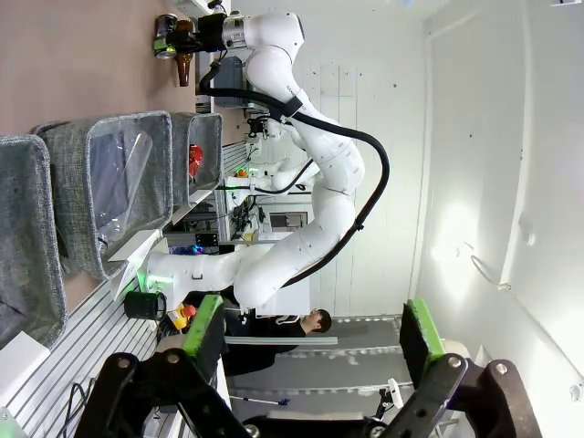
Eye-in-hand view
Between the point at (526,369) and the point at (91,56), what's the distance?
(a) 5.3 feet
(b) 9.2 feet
b
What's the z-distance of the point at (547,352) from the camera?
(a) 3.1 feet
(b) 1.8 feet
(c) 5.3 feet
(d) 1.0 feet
c
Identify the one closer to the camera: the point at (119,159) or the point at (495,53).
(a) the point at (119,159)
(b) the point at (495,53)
a
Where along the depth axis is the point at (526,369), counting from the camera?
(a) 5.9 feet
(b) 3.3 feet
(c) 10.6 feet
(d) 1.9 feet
a
